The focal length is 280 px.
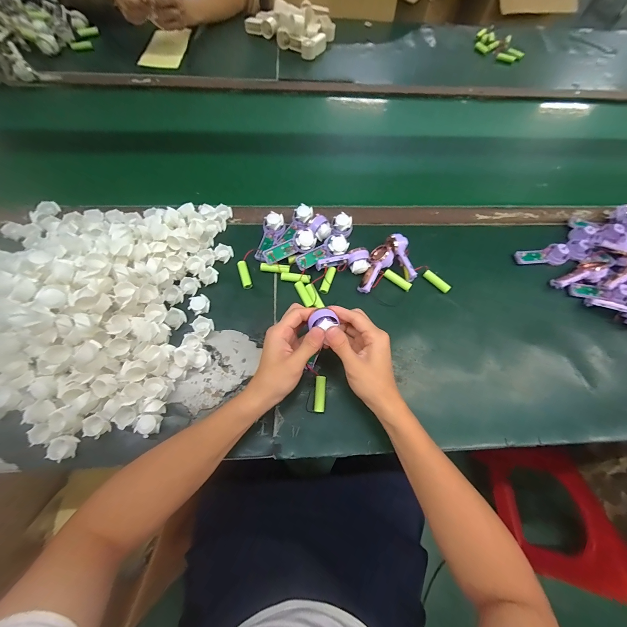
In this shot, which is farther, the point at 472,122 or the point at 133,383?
the point at 472,122

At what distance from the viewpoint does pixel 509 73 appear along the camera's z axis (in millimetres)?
904

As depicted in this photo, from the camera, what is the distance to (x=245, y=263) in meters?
0.481

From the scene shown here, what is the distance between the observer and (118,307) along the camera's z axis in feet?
1.291

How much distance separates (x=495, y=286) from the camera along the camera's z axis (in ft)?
1.675

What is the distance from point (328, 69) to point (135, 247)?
806 millimetres

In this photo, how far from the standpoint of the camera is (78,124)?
896 mm

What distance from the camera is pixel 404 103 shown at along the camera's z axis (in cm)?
74.2

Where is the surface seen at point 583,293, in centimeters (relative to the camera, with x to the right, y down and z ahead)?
(48.2, -3.6, 50.0)

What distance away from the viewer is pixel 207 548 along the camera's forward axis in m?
0.480

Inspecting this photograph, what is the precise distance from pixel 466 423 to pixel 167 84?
100.1cm

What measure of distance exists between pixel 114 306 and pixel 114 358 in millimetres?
71

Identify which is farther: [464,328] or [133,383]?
[464,328]

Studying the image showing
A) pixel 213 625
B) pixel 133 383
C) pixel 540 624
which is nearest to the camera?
pixel 540 624

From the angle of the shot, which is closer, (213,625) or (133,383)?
(133,383)

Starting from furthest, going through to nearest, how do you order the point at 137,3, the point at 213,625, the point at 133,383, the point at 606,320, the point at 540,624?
1. the point at 137,3
2. the point at 606,320
3. the point at 213,625
4. the point at 133,383
5. the point at 540,624

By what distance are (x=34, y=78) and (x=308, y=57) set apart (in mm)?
661

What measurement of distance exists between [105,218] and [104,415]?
13.77 inches

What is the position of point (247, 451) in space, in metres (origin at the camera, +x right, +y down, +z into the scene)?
(-0.089, 0.188, 0.380)

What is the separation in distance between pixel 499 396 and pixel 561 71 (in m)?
1.079

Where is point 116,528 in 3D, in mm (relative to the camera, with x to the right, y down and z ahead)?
(-201, 219, 285)

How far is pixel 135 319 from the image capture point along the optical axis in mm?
404

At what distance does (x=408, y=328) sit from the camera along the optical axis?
1.535 feet
